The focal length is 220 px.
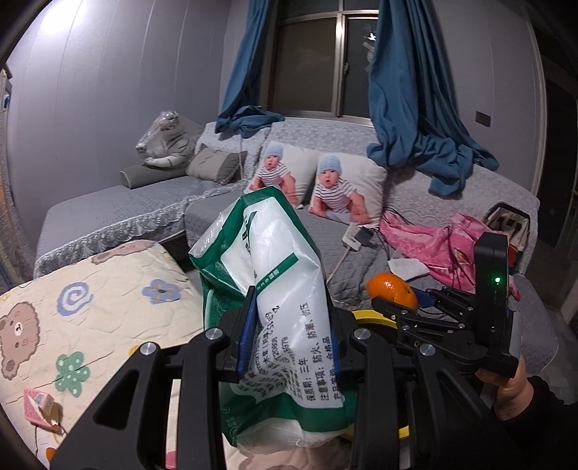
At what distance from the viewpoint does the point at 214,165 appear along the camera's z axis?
5.135 feet

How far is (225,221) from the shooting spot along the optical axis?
0.486 feet

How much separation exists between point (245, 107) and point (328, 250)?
1395 millimetres

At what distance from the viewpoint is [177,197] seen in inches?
47.95

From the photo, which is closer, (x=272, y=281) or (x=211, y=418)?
(x=211, y=418)

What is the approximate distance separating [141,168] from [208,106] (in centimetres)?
104.9

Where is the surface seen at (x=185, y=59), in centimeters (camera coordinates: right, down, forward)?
(-102.7, -174.3, 149.9)

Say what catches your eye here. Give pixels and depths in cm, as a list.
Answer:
- tissue pack (278, 289): 10.2 cm

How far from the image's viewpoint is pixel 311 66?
1.56 metres

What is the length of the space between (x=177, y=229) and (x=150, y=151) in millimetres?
911

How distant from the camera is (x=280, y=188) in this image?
122.7 centimetres

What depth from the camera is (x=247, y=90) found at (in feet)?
5.26

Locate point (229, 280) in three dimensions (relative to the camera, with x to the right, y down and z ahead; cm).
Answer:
(-3.6, 2.8, 13.1)

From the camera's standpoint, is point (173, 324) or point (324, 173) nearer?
point (173, 324)

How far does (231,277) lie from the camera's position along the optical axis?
13.2 cm

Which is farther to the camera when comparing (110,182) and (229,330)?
(110,182)

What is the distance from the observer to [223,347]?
74 millimetres

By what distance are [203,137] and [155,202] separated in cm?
98.0
